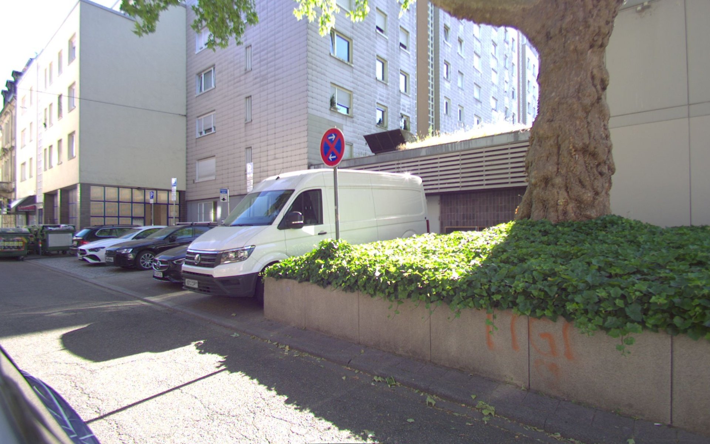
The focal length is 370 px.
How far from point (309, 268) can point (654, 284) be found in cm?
382

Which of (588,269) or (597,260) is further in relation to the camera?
(597,260)

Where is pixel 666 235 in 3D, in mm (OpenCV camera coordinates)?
(4128, 189, 4798)

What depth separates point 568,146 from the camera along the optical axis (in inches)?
248

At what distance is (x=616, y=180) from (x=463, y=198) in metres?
6.94

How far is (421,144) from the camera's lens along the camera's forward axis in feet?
46.9

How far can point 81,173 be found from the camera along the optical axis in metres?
20.6

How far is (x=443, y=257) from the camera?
4512 millimetres

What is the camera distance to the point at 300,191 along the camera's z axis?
23.3 ft

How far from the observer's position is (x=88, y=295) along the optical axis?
833cm

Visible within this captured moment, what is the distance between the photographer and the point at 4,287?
9281 millimetres

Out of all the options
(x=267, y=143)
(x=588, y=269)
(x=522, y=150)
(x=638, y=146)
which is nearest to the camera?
(x=588, y=269)

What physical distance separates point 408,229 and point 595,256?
19.5 ft

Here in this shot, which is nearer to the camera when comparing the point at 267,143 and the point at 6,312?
the point at 6,312

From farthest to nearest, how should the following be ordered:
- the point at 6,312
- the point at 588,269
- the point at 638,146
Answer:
1. the point at 638,146
2. the point at 6,312
3. the point at 588,269

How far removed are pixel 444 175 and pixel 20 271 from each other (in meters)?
15.0

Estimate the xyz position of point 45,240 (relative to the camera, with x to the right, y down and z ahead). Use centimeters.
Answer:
(-1403, 88, 1702)

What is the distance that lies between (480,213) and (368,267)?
9.46 metres

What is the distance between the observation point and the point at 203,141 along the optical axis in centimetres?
2359

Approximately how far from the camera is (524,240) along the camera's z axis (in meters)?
5.43

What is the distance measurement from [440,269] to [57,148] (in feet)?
92.2

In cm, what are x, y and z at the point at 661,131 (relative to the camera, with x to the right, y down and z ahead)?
(772, -215, 912)
